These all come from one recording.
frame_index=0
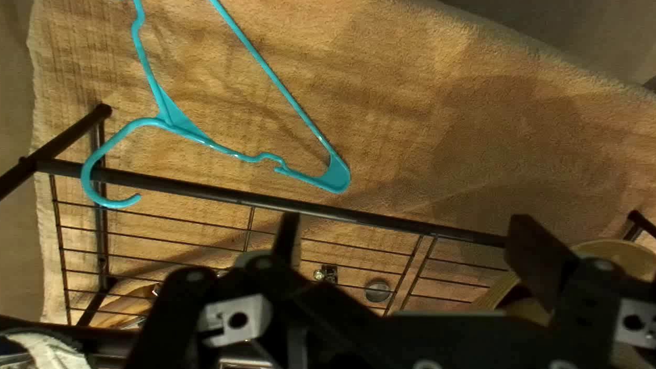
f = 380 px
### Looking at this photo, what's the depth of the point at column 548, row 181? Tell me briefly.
About 55.9 cm.

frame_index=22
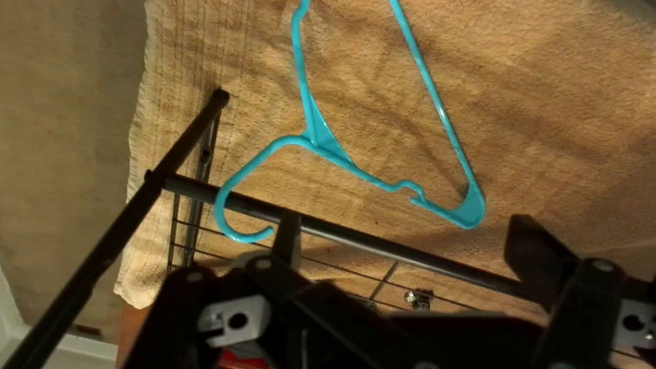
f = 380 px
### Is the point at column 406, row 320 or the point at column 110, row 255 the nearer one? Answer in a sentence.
The point at column 406, row 320 is nearer.

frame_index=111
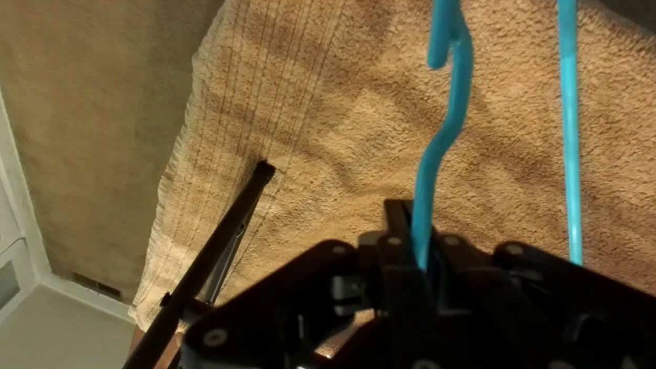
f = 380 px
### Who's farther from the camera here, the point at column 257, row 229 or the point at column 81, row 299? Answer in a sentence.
The point at column 81, row 299 is the farther one.

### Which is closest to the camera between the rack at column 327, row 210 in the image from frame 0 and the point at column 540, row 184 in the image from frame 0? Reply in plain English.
Looks like the rack at column 327, row 210 in the image from frame 0.

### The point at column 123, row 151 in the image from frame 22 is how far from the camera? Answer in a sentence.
That's 146.1 cm.

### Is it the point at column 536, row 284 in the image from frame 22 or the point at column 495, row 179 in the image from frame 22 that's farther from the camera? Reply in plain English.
Farther: the point at column 495, row 179 in the image from frame 22

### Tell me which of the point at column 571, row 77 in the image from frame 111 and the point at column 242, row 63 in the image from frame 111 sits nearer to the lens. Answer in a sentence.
The point at column 571, row 77 in the image from frame 111 sits closer.

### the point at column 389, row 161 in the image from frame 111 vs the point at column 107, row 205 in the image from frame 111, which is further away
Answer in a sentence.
The point at column 107, row 205 in the image from frame 111 sits farther back.

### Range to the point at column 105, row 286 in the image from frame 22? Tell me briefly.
Roughly 208.3 cm.

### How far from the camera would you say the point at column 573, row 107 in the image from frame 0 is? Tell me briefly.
Roughly 50.5 cm.

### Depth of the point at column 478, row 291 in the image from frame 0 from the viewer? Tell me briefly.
About 67.1 cm.

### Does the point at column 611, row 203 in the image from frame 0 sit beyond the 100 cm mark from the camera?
no

